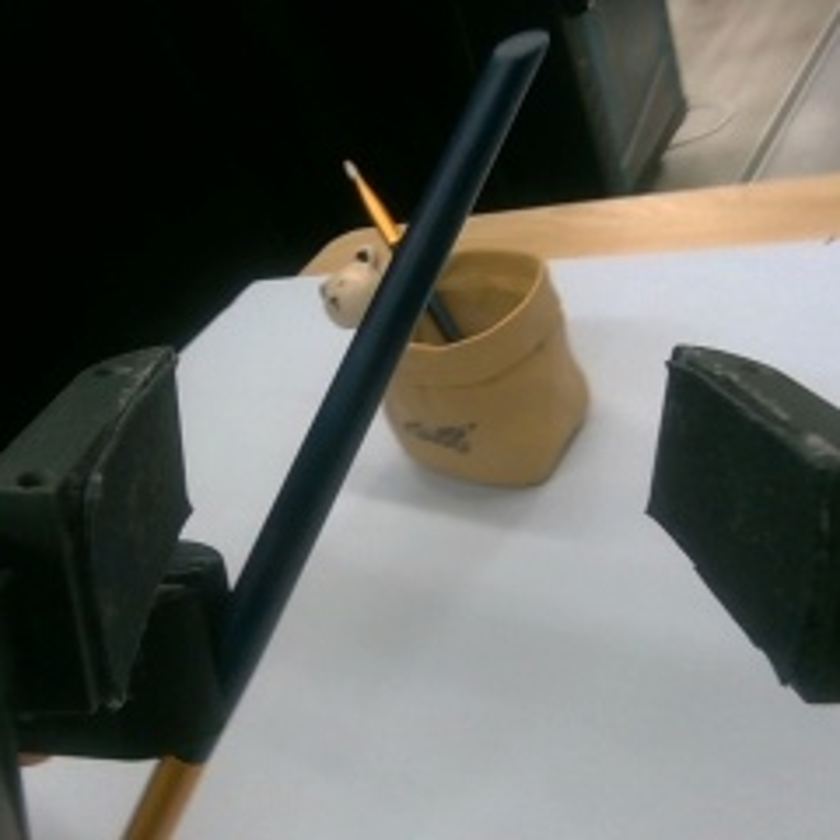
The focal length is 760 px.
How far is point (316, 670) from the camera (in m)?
0.284
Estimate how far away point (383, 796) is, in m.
0.235
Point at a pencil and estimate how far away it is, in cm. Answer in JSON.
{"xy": [397, 330], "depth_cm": 9.6}
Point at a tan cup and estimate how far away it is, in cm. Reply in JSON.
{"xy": [491, 376], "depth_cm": 27.5}
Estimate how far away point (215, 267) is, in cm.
143.7
